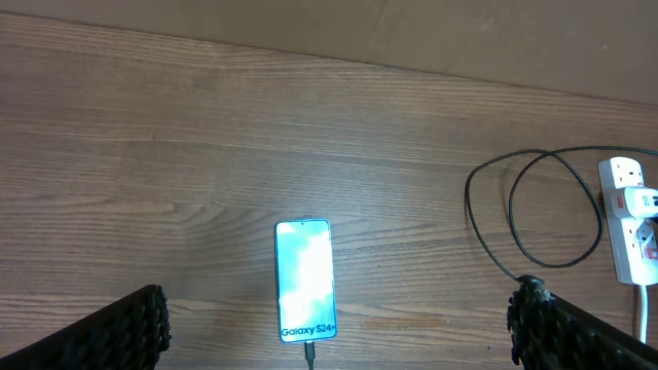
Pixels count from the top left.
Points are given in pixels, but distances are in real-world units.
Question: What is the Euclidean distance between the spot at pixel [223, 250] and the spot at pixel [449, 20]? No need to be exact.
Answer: Around 44 cm.

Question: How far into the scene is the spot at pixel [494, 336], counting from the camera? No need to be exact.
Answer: About 49 cm from the camera.

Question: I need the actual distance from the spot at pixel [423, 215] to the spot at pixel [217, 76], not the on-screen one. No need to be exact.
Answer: Around 38 cm.

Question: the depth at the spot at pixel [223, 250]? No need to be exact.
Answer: Its depth is about 45 cm.

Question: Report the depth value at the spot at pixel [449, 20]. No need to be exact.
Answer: I'd say 46 cm.

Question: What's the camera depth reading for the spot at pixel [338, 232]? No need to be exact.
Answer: The spot at pixel [338, 232] sits about 48 cm away.

